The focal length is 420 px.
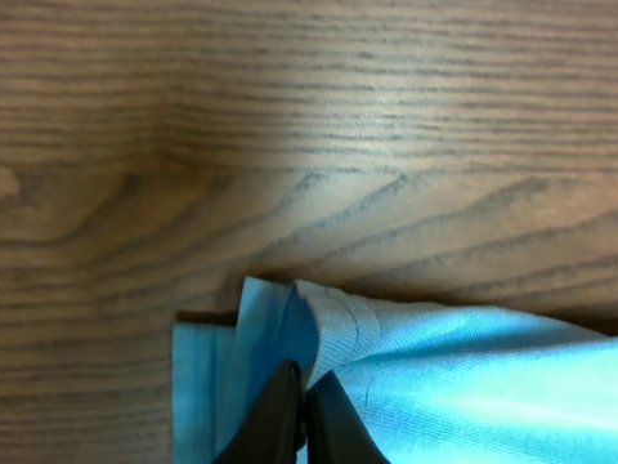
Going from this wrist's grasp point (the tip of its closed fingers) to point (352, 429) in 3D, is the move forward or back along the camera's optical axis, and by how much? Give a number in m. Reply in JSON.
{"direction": "back", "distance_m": 0.032}

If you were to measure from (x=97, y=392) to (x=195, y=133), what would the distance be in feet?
0.331

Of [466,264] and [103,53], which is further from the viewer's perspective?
[466,264]

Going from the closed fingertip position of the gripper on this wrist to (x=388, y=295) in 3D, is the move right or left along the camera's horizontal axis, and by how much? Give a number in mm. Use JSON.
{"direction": "right", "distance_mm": 31}

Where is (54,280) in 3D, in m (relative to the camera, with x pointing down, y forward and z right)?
(0.017, 0.144, -0.088)

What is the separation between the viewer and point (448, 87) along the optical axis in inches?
5.71

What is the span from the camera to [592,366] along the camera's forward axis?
0.456ft

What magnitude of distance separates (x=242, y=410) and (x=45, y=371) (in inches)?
2.86

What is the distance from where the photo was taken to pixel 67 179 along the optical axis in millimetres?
139

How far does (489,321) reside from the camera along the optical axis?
0.142m

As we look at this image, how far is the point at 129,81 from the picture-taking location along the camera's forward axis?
135 millimetres

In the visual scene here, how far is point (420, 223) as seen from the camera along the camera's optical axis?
0.500 feet

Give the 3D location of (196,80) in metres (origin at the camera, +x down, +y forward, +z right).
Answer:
(-0.050, 0.137, -0.037)

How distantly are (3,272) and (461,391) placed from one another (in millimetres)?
160

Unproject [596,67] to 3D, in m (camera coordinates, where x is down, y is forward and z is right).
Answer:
(-0.058, 0.148, 0.102)

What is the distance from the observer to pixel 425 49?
14.2 centimetres

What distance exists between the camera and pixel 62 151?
0.137m

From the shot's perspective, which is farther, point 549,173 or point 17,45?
point 549,173

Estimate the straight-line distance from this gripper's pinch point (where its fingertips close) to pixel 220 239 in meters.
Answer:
0.067

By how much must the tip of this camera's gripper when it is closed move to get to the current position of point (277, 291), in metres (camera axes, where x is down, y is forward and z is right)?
(-0.013, 0.052, -0.009)

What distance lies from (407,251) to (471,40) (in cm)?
7.6

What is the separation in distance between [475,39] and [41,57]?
0.143m

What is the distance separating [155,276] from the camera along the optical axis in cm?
14.7

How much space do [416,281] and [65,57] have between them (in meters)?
0.142
